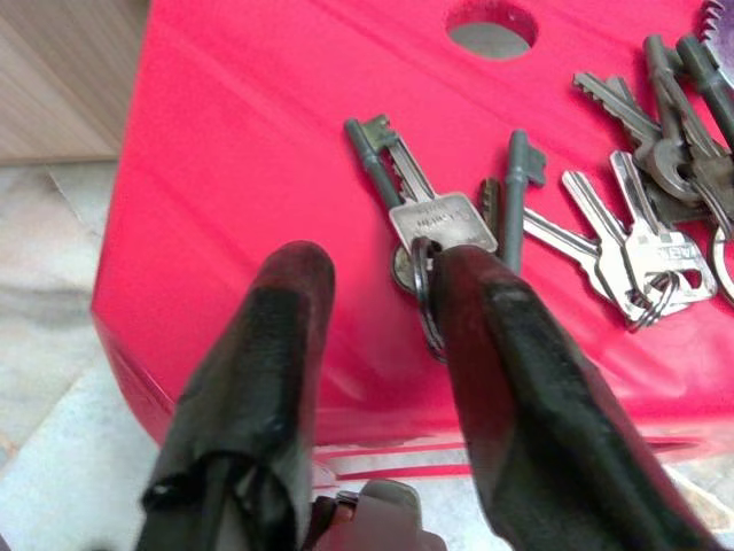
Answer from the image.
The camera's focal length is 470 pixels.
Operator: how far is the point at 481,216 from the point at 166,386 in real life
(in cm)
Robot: 9.3
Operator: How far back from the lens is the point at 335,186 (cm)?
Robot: 13.7
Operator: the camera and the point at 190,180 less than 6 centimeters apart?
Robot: no
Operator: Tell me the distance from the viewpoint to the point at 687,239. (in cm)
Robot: 11.8
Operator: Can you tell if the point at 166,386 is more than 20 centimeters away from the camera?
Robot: no
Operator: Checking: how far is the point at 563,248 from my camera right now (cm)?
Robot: 12.1
